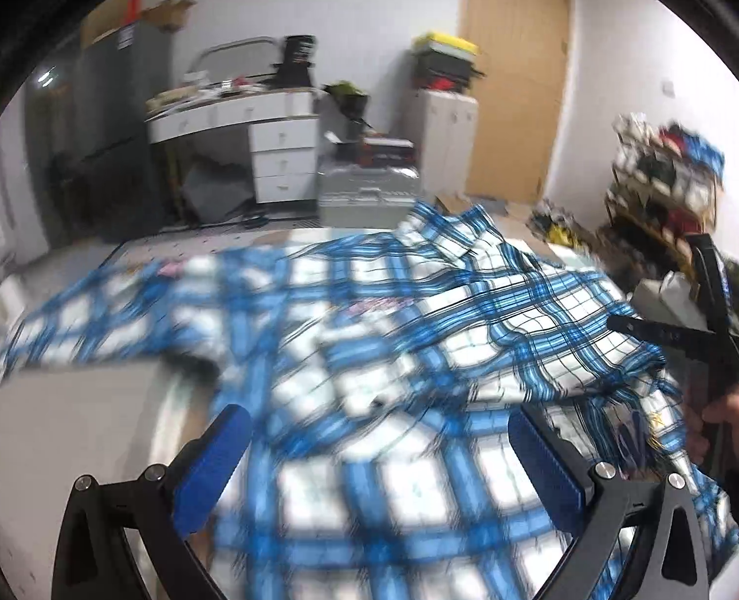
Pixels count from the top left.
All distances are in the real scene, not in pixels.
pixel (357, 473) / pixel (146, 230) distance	1877 millimetres.
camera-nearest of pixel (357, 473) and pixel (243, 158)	Pixel (357, 473).
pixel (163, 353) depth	224 millimetres.
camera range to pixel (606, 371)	272 millimetres.
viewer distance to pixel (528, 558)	130 millimetres.
